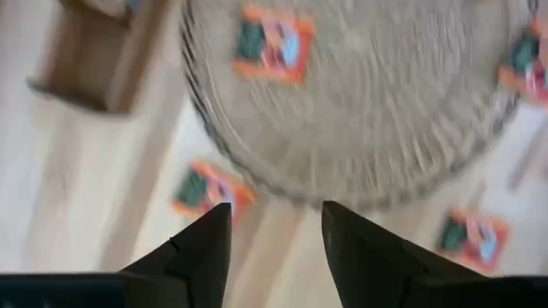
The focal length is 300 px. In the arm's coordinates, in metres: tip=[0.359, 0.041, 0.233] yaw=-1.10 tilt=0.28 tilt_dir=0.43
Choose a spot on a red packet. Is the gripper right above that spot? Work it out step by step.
Red packet: at (212, 189)
Going straight down, the gripper lands at: (258, 166)
Error right in the image ≈ -0.053 m
Error up in the image ≈ -0.025 m
Image right, in the arm's axes = (cos(yaw), sin(yaw)) = (cos(-1.10), sin(-1.10)) = (0.454, -0.891)
Image up, in the arm's axes = (-sin(yaw), cos(yaw)) = (0.891, 0.454)
Move = error right × image right + error up × image up = -0.053 × (0.454, -0.891) + (-0.025) × (0.891, 0.454) = (-0.046, 0.036) m
New position = tip + move = (0.359, 0.041) + (-0.046, 0.036) = (0.313, 0.077) m
Length of the move = √((-0.046)² + 0.036²) = 0.058 m
Lined up (within 0.02 m)? 0.058 ≥ 0.02, so no
